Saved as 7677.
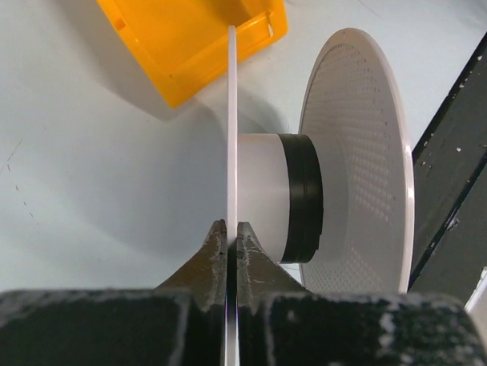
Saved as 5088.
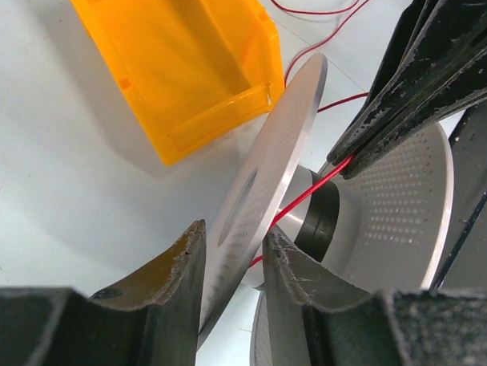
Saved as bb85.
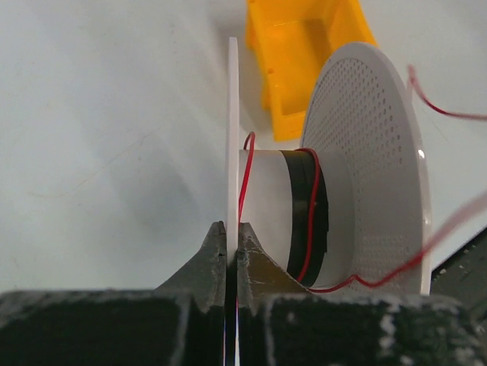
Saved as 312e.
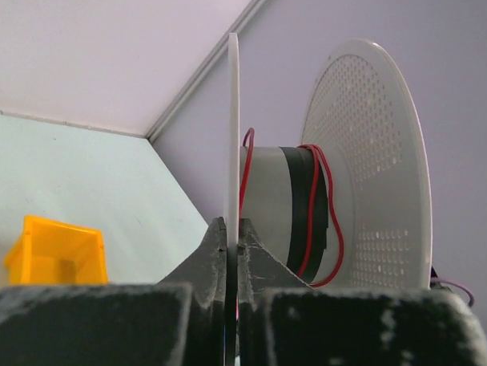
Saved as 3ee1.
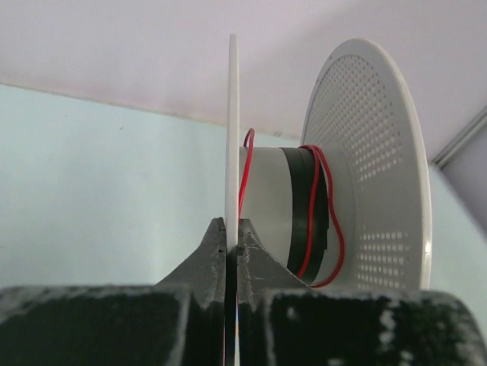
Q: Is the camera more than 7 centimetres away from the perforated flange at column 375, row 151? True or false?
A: True.
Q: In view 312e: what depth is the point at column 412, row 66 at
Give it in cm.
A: 79.2 centimetres.
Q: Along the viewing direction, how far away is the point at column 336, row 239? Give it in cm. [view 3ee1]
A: 16.6 centimetres.
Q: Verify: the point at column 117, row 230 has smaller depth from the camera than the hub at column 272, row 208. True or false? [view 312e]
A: False.
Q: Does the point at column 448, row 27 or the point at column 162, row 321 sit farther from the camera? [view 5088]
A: The point at column 448, row 27.
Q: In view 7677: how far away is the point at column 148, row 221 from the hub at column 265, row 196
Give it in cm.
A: 16.4 centimetres.
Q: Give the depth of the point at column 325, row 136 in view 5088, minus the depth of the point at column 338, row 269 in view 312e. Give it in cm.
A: 17.0 centimetres.
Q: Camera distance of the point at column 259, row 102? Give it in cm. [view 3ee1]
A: 75.9 centimetres.
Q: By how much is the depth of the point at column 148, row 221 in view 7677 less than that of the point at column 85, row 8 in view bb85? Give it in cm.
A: 14.2 centimetres.
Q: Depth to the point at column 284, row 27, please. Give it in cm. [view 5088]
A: 34.2 centimetres.
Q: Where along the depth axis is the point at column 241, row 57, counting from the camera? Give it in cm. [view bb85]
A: 43.8 centimetres.
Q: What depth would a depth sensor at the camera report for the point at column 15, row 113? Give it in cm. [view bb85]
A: 40.8 centimetres.
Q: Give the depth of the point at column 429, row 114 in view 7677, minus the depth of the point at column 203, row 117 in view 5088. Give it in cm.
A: 6.2 centimetres.
